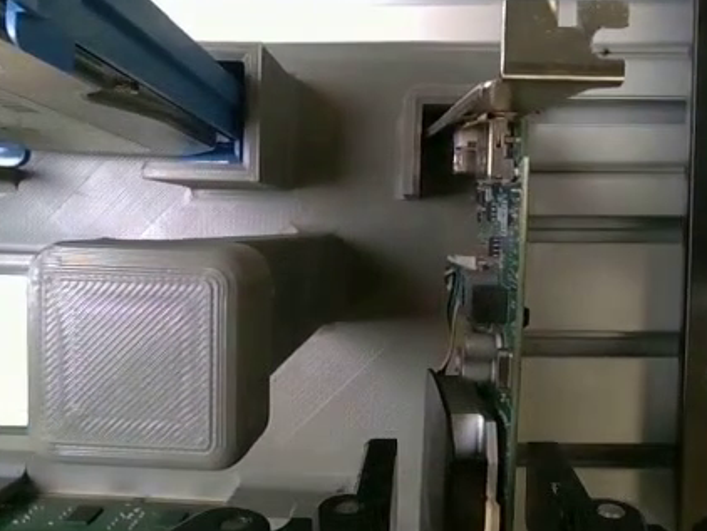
the spot at (92,382) depth value (cm): 8
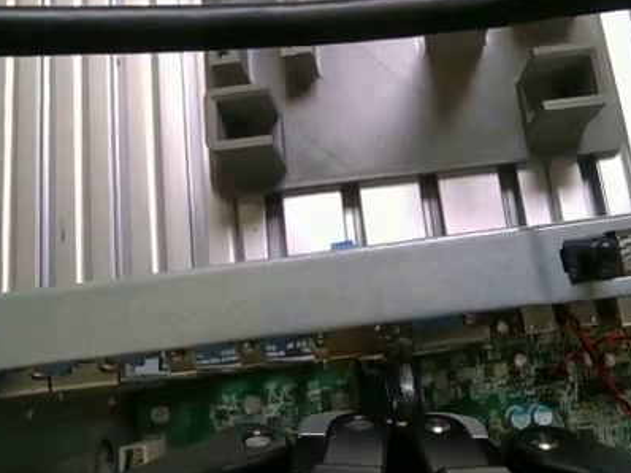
the case wall at pixel (305,291) depth value (cm): 13
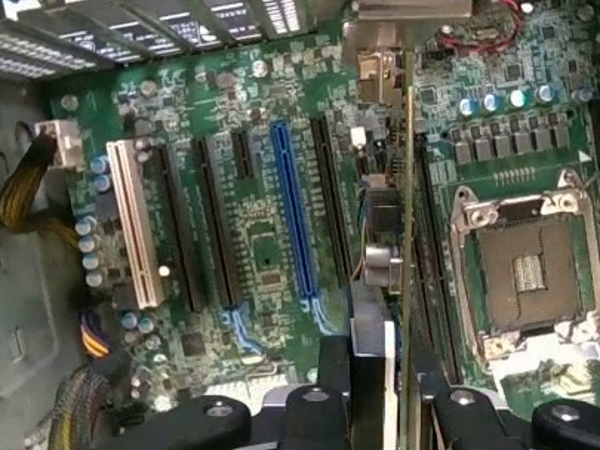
the empty processor socket at pixel (532,268) depth value (cm): 30
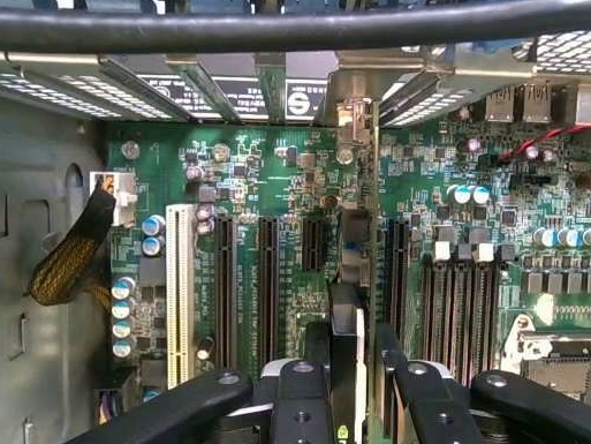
the spot at (457,76) depth value (cm): 11
